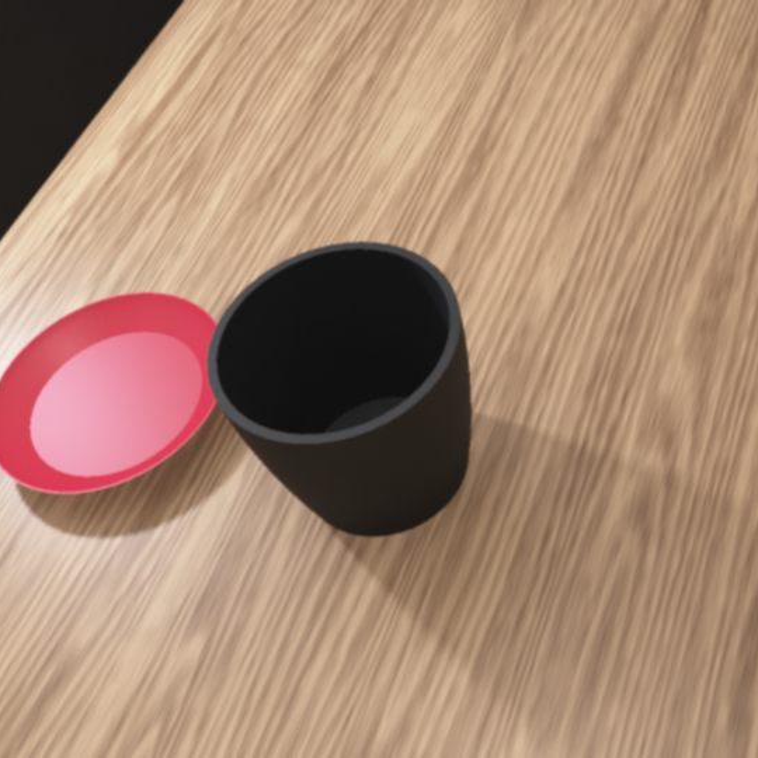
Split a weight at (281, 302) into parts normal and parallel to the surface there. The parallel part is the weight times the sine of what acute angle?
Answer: 86 degrees
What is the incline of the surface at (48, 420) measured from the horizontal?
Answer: 0 degrees
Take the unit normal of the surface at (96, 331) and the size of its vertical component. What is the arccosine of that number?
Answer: 34 degrees
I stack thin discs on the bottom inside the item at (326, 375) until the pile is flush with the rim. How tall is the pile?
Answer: 0.11 metres
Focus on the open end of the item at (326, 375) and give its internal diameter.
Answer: 0.11 metres
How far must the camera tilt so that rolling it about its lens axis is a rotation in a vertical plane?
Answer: 49 degrees
